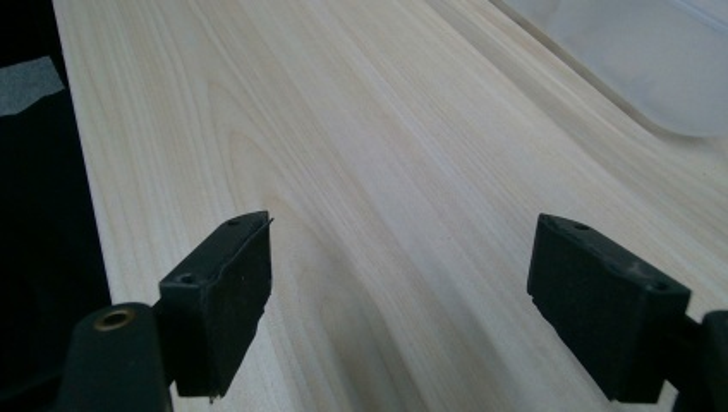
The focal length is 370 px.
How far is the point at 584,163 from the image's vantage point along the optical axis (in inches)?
6.14

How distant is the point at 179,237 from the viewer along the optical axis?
0.154 m

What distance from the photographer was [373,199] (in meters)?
0.155

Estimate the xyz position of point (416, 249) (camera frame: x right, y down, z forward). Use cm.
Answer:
(2.0, 1.7, 14.3)

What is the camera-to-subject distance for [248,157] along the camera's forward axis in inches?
6.77

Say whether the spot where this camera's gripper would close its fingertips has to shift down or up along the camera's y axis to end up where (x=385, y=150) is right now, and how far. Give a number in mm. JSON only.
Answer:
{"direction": "up", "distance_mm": 32}

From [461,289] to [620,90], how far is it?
0.385ft

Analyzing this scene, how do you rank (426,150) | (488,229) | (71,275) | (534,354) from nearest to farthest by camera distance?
1. (534,354)
2. (488,229)
3. (426,150)
4. (71,275)

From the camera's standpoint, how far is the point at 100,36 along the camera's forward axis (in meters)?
0.228

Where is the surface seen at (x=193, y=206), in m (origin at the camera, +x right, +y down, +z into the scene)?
(-0.074, 0.000, 0.161)

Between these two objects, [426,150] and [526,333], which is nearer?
[526,333]

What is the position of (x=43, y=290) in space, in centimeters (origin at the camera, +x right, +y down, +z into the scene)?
(-19.6, 5.2, 22.7)

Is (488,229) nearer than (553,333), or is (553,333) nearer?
(553,333)

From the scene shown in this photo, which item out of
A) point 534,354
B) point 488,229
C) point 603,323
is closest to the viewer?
point 603,323

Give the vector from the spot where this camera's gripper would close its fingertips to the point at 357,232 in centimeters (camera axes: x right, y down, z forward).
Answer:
(-1.1, 0.4, 3.6)

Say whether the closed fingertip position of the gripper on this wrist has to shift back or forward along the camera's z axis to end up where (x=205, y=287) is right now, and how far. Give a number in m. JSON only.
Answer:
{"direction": "back", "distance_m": 0.048}

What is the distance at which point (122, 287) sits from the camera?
5.67 inches

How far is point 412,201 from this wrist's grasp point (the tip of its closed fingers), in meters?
0.044

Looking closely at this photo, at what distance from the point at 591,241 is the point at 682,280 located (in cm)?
8.4

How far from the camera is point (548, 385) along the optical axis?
117mm

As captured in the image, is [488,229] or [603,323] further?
[488,229]

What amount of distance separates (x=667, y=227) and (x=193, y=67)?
0.773 ft

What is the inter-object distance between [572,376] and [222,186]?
0.151 meters

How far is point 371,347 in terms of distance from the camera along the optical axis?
0.127 m

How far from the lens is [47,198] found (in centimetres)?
25.8

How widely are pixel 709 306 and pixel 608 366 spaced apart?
8.7cm

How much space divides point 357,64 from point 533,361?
0.158 metres
